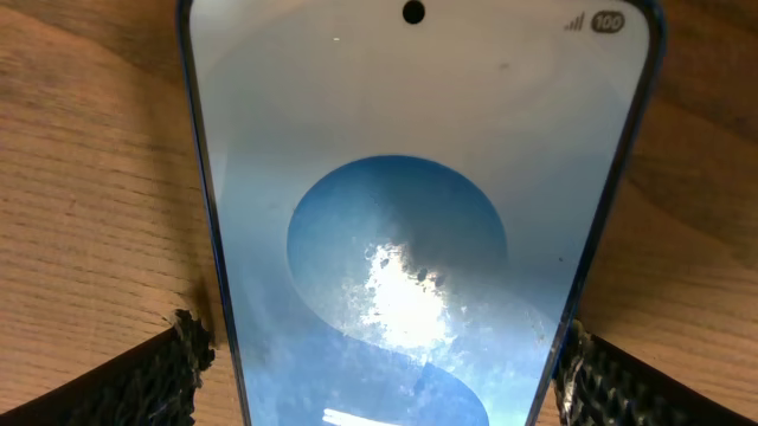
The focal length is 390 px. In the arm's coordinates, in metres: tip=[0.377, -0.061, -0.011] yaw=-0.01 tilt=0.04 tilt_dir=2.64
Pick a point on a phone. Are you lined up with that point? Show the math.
Phone: pixel (417, 123)
Going straight down, the gripper lands at: (377, 348)
Gap right in the picture ≈ 0.006 m
Gap up in the picture ≈ 0.055 m
Picture right, in the arm's axes = (cos(yaw), sin(yaw)) = (cos(-0.01), sin(-0.01)) = (1.000, -0.010)
Picture up, in the arm's axes = (-sin(yaw), cos(yaw)) = (0.010, 1.000)
Move = gap right * picture right + gap up * picture up = 0.006 * (1.000, -0.010) + 0.055 * (0.010, 1.000) = (0.007, 0.055) m
New position = tip + move = (0.377, -0.061) + (0.007, 0.055) = (0.384, -0.006) m
Distance to move = sqrt(0.007^2 + 0.055^2) = 0.055 m
Lined up (within 0.02 m)? 0.055 >= 0.02, so no
